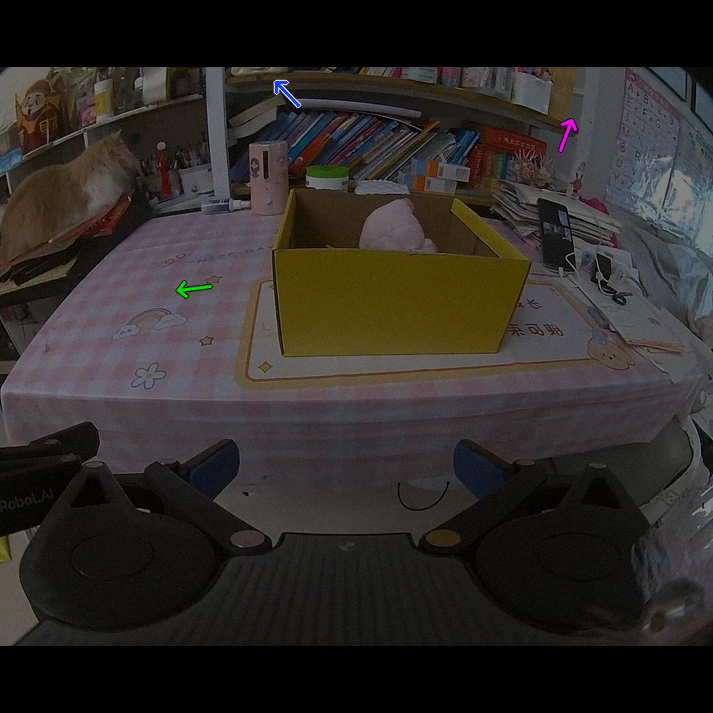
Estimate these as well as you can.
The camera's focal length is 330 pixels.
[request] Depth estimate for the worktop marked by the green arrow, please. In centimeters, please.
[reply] approximately 42.7 centimeters
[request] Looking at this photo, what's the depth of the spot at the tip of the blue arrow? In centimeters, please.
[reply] approximately 55.3 centimeters
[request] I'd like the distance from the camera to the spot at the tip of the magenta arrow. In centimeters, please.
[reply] approximately 56.7 centimeters
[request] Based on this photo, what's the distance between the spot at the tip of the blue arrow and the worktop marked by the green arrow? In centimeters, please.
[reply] approximately 56.4 centimeters
